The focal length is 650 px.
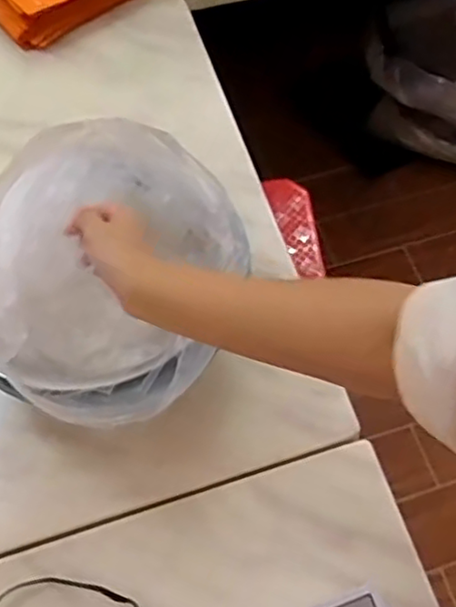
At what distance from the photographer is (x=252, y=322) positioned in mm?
482

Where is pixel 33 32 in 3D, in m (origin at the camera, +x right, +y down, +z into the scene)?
(-0.300, -0.422, 1.011)

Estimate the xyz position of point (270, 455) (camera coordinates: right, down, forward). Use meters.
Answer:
(0.047, 0.163, 0.715)

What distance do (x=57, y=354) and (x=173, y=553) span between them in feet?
0.762

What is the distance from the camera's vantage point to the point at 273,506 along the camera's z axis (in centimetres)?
69.0

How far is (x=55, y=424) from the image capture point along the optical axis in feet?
2.363

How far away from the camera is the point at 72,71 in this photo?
99.2 centimetres

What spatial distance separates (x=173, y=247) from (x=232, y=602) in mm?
373

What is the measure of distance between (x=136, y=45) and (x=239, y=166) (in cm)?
29.8

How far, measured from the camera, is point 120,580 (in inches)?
25.78

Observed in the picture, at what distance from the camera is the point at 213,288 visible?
494 millimetres

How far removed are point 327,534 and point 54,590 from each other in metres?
0.275

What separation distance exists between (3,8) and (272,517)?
869 millimetres

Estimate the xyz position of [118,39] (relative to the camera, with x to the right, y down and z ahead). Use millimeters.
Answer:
(-173, -424, 1036)

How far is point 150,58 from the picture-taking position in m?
0.991

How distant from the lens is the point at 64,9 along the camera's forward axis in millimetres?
1015

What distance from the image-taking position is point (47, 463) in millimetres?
709
